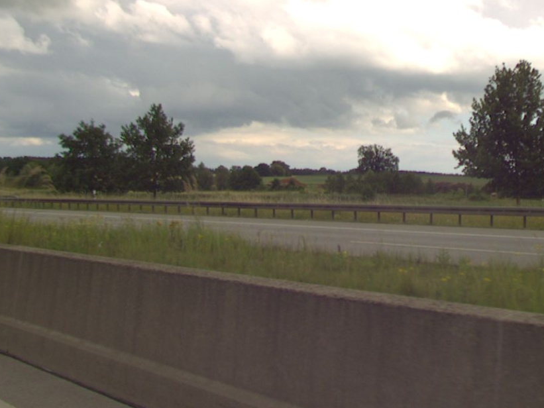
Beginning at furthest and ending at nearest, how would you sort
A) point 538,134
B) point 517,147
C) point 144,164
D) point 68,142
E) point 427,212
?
1. point 68,142
2. point 144,164
3. point 517,147
4. point 538,134
5. point 427,212

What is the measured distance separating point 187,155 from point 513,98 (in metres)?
36.2

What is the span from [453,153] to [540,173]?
5.85m

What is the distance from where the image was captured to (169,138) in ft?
203

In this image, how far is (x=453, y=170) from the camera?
125ft

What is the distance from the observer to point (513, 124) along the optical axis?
33350 mm

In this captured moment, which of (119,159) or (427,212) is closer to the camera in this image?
(427,212)

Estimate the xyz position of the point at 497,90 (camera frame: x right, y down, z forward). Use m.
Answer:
(12.96, -6.35, 36.49)

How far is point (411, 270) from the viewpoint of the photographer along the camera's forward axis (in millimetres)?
12243

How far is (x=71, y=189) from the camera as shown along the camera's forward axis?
229 feet

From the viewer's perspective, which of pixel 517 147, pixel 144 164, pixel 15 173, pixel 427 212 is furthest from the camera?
pixel 144 164

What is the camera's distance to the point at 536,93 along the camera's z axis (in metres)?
34.5

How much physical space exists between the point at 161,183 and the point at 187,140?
498cm

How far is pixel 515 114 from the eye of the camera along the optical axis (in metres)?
34.3

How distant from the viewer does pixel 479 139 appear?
35.8 metres

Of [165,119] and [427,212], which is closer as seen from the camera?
[427,212]

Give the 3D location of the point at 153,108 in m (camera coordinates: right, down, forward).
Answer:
(-10.93, -8.83, 64.27)

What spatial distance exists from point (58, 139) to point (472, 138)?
157 ft

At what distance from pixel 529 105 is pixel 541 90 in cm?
117

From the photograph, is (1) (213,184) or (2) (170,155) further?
(2) (170,155)

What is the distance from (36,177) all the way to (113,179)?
5620cm

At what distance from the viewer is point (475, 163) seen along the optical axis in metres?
33.9

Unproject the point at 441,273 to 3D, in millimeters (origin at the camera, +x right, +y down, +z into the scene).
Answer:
(3029, 1199, 11547)
